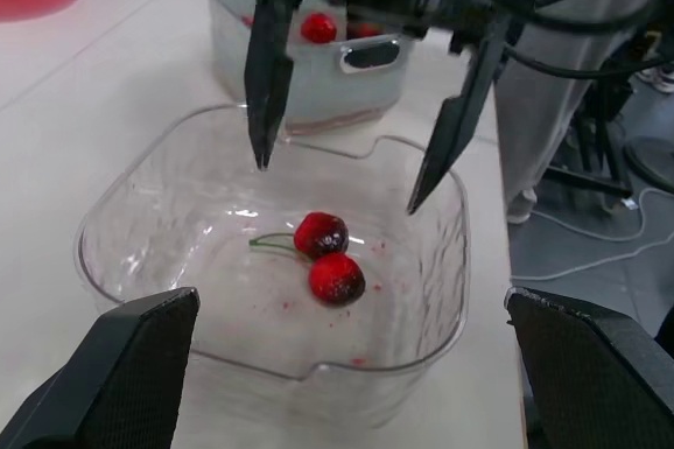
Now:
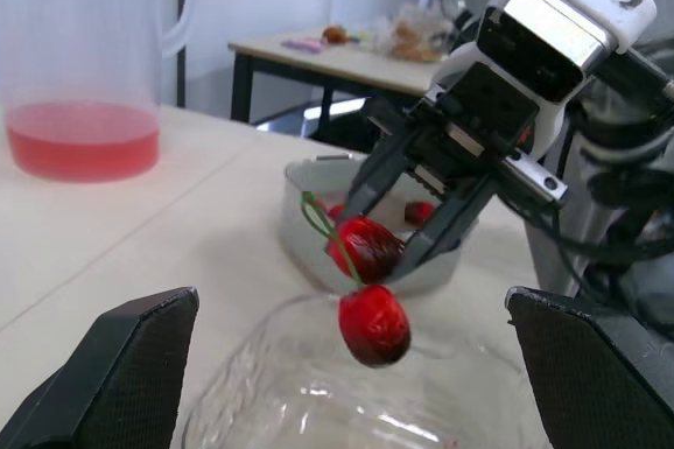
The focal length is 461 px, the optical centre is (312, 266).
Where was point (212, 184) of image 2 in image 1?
[145, 20]
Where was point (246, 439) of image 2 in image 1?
[172, 262]
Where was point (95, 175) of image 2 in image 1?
[4, 12]
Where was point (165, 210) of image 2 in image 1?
[90, 49]
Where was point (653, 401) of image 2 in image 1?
on the gripper
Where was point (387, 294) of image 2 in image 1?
moved
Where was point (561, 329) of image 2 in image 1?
on the gripper
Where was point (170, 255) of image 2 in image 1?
[96, 96]
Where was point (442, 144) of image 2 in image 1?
out of view
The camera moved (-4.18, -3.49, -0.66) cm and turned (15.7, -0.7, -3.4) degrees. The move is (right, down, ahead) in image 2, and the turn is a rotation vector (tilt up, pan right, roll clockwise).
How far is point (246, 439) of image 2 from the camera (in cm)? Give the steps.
Same point in image 1: (172, 262)
Lens distortion: small
Without the rotation = (172, 262) rotated by (-15.7, 0.7, 3.4) degrees = (170, 382)
Disparity in x = 170 - 246 = -76 px
Pixels from centre = 170 - 312 = -142 px
Depth = (focal length × move right - pixels from centre × move ahead) / disparity = (461 × (-4.18) - (-142) × (-0.66)) / (-76) = (-1926.98 - 93.72) / (-76) = -2020.7 / (-76) = 26.6 cm
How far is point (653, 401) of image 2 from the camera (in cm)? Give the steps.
Same point in image 1: it moves with the camera, so can't triangulate
Depth by eye ≈ 5.9 cm
